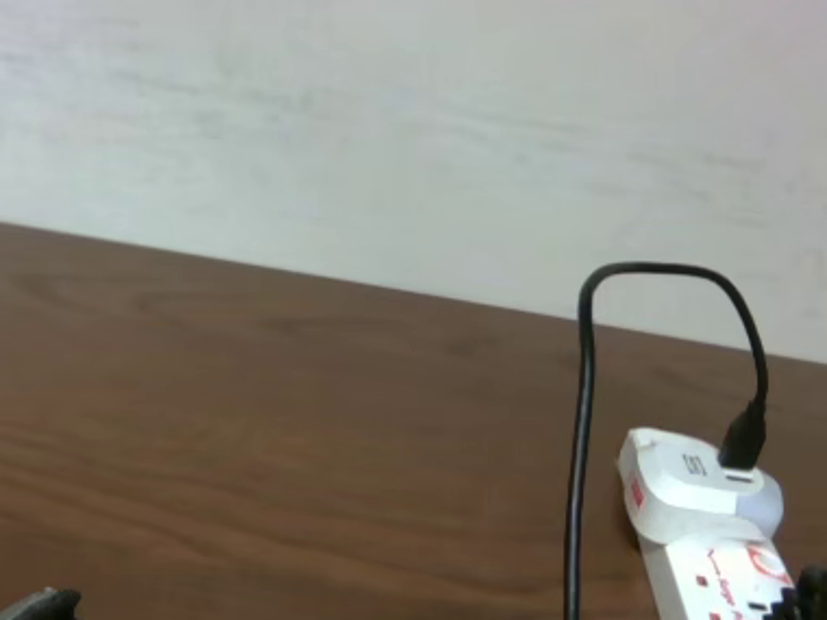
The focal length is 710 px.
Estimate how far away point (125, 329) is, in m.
0.494
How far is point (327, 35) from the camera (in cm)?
53.0
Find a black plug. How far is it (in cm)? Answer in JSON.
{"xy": [745, 438], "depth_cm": 34.2}
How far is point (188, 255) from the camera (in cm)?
62.0
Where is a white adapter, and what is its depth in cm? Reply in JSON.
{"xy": [706, 510], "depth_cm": 32.8}
